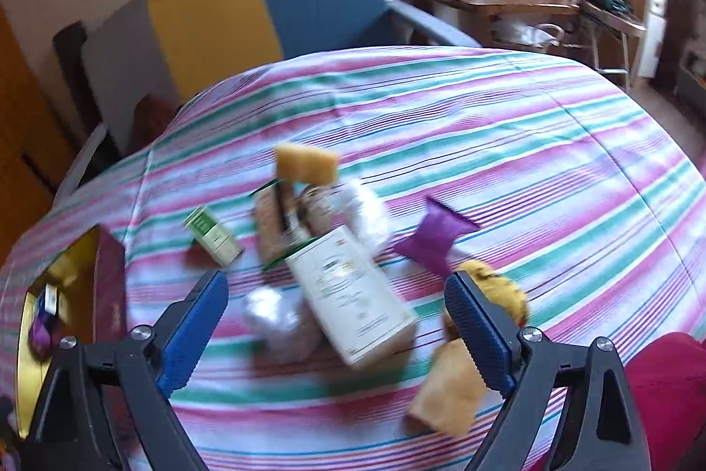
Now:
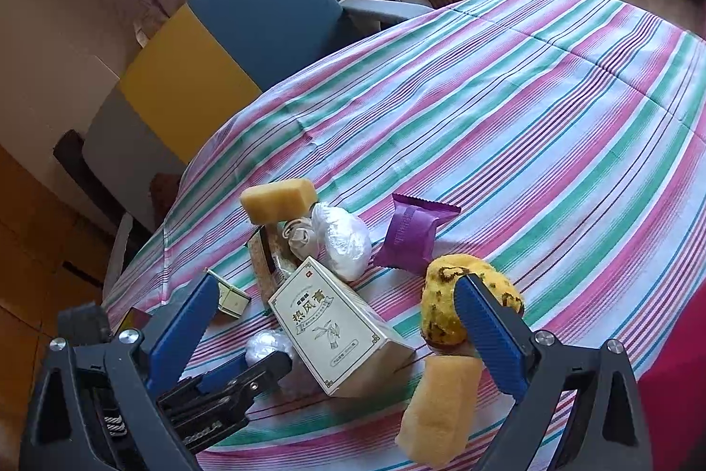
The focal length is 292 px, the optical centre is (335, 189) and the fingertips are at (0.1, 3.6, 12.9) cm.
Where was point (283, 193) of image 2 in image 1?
[319, 158]
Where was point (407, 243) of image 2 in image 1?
[435, 241]
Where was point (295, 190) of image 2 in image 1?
[330, 160]
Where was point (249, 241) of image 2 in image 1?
[258, 192]
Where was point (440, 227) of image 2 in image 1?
[458, 236]
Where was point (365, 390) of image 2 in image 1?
[366, 366]
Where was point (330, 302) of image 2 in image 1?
[361, 274]
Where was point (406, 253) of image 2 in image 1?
[428, 249]
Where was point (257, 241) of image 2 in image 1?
[269, 195]
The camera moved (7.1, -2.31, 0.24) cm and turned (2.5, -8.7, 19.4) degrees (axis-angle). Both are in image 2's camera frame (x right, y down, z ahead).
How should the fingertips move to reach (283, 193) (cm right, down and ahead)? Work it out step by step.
Match in image 1: (319, 158)
Lens distortion: small
With the camera's turn undone = (319, 158) rotated by (-2.5, 8.7, -19.4) degrees = (355, 170)
Shift in x = 355 − 283 = 72 px
Pixels from centre = 355 − 335 = 20 px
Depth = (focal length × move right − pixels from centre × move ahead) ÷ shift = (292 × 7.1 − 20 × 0.24) ÷ 72 = (2073.2 − 4.8) ÷ 72 = 2068.4 ÷ 72 = 28.7 cm
Right of the camera = (x − centre x) × depth ÷ focal length = (283 − 335) × 28.7 ÷ 292 = -5.1 cm
Down from the camera = (y − centre y) × depth ÷ focal length = (193 − 189) × 28.7 ÷ 292 = 0.4 cm
Offset = (right, down, depth) − fingertips = (-5.1, 0.4, 28.7) − (0.1, 3.6, 12.9) = (-5.2, -3.2, 15.8) cm
If I closed now, would that point be between the fingertips? no
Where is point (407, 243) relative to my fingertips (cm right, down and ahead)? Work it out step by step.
Match in image 1: (435, 241)
Lens distortion: small
With the camera's turn undone = (435, 241) rotated by (-2.5, 8.7, -19.4) degrees = (503, 211)
Shift in x = 503 − 407 = 96 px
Pixels from centre = 503 − 335 = 168 px
Depth = (focal length × move right − pixels from centre × move ahead) ÷ shift = (292 × 7.1 − 168 × 0.24) ÷ 96 = (2073.2 − 40.32) ÷ 96 = 2032.88 ÷ 96 = 21.2 cm
Right of the camera ≈ 5.4 cm
Down from the camera ≈ 4.0 cm
Offset = (right, down, depth) − fingertips = (5.4, 4.0, 21.2) − (0.1, 3.6, 12.9) = (5.3, 0.4, 8.3) cm
If I closed now, would that point be between the fingertips? no
